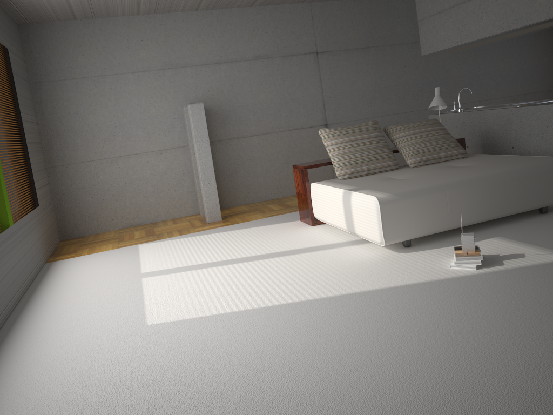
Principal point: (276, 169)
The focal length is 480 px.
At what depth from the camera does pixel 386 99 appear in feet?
27.9

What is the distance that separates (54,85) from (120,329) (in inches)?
187

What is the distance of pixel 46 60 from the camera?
22.5ft

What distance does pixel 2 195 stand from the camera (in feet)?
14.6

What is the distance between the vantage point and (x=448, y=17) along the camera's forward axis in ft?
22.6

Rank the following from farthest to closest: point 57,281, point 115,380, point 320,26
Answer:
1. point 320,26
2. point 57,281
3. point 115,380

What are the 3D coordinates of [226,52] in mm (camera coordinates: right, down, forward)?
(-796, -1856, 7603)

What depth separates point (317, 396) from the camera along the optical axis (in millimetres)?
2216

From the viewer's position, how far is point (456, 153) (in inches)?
222

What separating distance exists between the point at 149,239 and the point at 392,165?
3.23 meters

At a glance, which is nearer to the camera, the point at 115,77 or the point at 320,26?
the point at 115,77

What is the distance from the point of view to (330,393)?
2228 millimetres

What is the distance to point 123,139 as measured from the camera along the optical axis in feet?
23.7

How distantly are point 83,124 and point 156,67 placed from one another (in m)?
1.37

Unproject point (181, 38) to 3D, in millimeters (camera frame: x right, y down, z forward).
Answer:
(-1475, -2020, 7385)

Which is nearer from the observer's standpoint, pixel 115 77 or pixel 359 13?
pixel 115 77

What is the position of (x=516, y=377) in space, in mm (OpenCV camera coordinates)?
(1071, 933, 2135)

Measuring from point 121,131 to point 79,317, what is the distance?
3968 millimetres

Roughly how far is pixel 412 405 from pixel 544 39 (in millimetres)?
9489

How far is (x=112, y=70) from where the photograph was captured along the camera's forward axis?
23.3 feet

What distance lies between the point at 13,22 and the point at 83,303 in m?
4.29

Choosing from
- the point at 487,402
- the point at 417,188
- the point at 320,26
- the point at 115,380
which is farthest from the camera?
the point at 320,26
